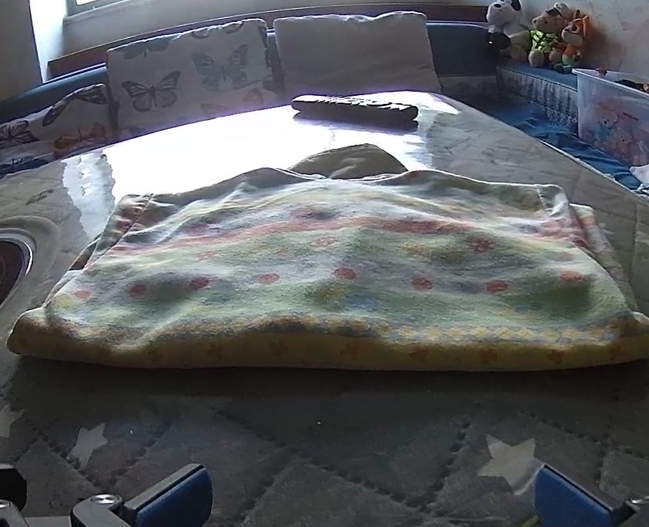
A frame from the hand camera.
> The spot at (257, 36) nearer to the lens than the spot at (364, 389)? Answer yes or no.
No
> the spot at (295, 2) or the spot at (170, 263) nearer to camera
The spot at (170, 263)
> Give me the depth of the spot at (473, 37).
1.92m
> Along the viewing direction, how far away is the spot at (460, 15)?
2.20m
> What is the depth value of the spot at (518, 17)?
1.92m
